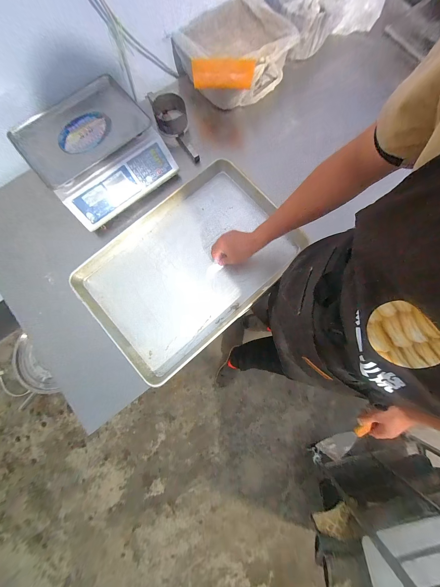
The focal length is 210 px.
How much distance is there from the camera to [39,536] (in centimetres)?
118.8

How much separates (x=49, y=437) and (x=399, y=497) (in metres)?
1.88

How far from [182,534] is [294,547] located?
0.62m

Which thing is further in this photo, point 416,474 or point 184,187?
point 416,474

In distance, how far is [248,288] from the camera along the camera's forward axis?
24.57 inches

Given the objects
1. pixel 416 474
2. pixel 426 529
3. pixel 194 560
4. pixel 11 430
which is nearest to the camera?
pixel 426 529

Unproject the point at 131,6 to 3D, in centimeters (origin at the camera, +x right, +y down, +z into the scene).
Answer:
(-22.7, -73.4, 53.3)

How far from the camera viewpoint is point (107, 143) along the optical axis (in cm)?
57.7

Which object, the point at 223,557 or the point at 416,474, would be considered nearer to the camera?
the point at 416,474

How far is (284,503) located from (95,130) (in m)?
1.99

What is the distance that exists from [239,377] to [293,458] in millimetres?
562

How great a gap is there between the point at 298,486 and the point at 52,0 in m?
2.12

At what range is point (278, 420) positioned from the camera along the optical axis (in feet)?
4.33

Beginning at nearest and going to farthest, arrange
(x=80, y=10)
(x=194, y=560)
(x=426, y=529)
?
(x=80, y=10), (x=426, y=529), (x=194, y=560)

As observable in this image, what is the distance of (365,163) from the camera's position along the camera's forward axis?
0.38m

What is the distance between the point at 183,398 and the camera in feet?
4.26

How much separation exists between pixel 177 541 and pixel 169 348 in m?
1.38

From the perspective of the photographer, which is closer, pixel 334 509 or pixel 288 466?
pixel 334 509

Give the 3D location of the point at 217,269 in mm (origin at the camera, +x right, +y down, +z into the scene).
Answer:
(-9, -74, 645)

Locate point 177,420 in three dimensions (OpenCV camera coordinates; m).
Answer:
(-0.260, 0.782, 1.280)

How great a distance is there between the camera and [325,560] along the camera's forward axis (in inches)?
35.20

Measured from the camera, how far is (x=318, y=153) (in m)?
0.69

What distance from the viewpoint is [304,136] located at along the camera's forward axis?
0.71 meters
